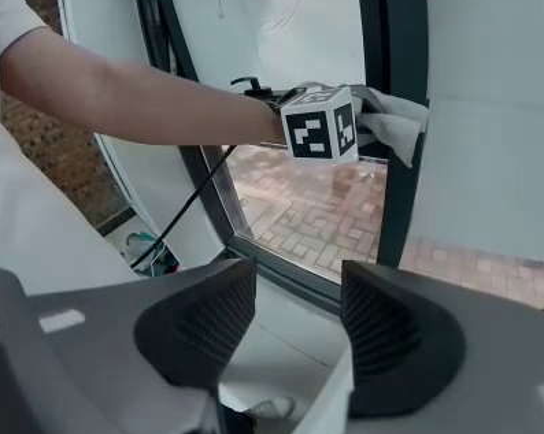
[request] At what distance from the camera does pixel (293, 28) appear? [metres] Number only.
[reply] 0.360
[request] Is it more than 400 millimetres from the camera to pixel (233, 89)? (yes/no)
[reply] Yes
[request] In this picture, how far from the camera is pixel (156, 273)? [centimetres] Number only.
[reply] 125.9
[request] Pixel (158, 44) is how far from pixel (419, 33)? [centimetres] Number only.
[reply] 83.4
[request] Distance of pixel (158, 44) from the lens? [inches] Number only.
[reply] 21.7
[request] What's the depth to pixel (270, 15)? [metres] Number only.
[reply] 0.364
